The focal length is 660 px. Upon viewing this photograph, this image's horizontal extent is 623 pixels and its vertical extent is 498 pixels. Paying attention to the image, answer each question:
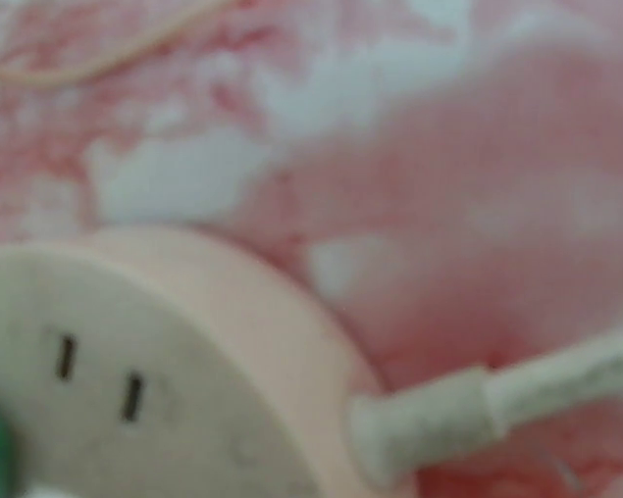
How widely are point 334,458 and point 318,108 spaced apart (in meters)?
0.052

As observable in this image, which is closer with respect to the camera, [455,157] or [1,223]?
[455,157]

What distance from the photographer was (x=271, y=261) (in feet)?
0.349

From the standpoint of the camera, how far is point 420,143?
9.3 centimetres

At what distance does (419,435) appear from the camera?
80mm

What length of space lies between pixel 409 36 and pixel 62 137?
7.2cm

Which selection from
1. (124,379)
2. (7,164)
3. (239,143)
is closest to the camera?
(124,379)

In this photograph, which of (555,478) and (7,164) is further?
(7,164)

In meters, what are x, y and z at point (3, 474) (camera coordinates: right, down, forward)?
(-0.047, 0.034, 0.088)

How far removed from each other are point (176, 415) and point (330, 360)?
2.2 centimetres

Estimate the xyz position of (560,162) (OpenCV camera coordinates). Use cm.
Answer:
(3.4, -1.2, 8.4)

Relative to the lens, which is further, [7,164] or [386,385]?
[7,164]

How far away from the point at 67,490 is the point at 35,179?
6.8 cm

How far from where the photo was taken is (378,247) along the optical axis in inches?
3.85

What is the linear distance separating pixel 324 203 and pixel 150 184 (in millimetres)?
34

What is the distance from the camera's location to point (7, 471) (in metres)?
0.096

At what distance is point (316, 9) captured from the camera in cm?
9.7

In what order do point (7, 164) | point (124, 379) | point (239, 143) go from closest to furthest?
point (124, 379)
point (239, 143)
point (7, 164)

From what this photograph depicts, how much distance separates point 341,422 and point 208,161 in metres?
0.050

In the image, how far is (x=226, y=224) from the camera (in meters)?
0.109

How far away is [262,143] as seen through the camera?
4.12 inches

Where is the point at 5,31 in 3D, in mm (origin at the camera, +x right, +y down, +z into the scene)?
(-68, -51, 130)

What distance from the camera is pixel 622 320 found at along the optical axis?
83 mm
